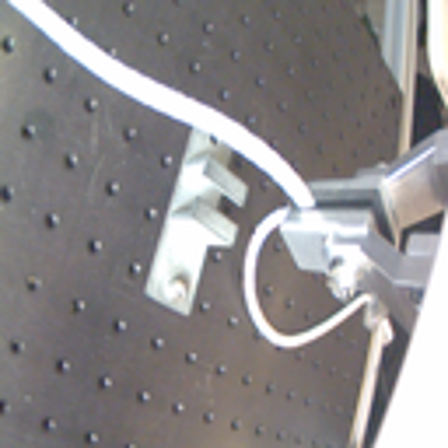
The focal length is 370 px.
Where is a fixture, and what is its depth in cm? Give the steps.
Position in the image: (194, 229)
Endpoints: (169, 216), (236, 236)
Size in pixels = √((236 − 169)² + (236 − 216)²) = 70 px
Physical size ≈ 3.8 cm
Distance from the camera = focal length × physical size / size in pixels = 370 × 3.8 / 70 = 20.1 cm
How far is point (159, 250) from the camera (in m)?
0.208
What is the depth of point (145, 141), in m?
0.204
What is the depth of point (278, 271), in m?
0.269
